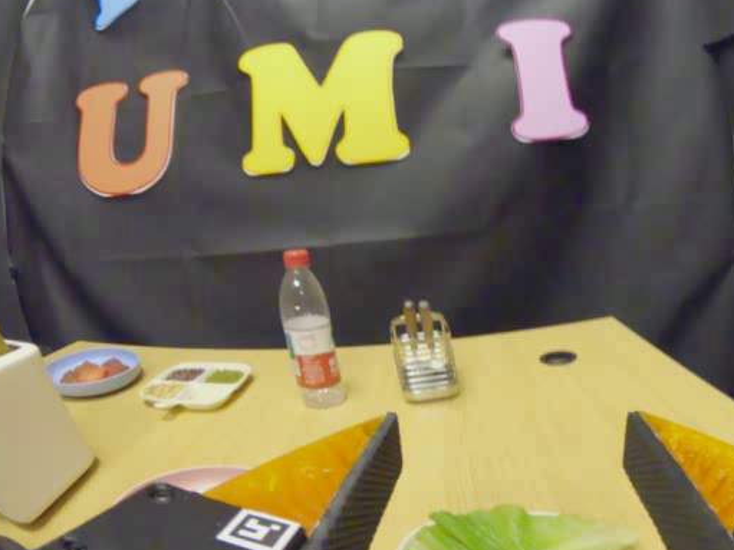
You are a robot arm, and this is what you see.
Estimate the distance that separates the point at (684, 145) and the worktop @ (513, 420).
~76.0 cm
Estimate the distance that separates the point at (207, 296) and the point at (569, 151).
~84.7 cm
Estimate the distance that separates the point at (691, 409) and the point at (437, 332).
~32.2 cm
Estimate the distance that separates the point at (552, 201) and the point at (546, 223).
~5.3 cm
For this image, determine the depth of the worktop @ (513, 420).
~47.8 cm
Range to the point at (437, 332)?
~57.5 cm
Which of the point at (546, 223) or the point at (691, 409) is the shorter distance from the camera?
The point at (691, 409)
